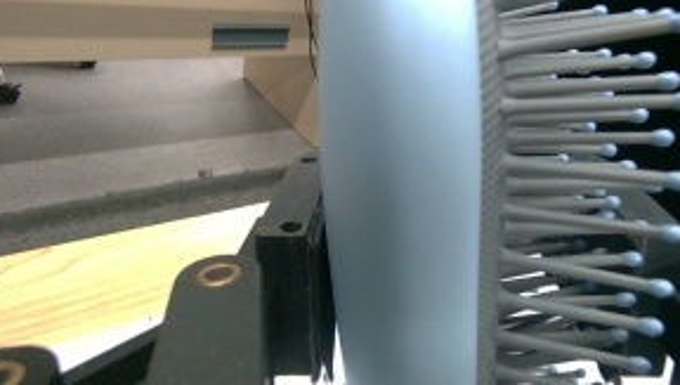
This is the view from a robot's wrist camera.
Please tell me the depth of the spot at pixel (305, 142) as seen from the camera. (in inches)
Approximately 67.7 inches

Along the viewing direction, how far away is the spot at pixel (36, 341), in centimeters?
Approximately 27.7 centimeters

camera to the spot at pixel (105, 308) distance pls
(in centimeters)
Approximately 30.0 centimeters

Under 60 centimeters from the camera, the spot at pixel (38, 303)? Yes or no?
Yes

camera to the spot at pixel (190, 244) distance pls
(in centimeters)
Approximately 35.6 centimeters

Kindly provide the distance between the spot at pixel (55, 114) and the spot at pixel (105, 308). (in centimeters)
Approximately 149.6 centimeters

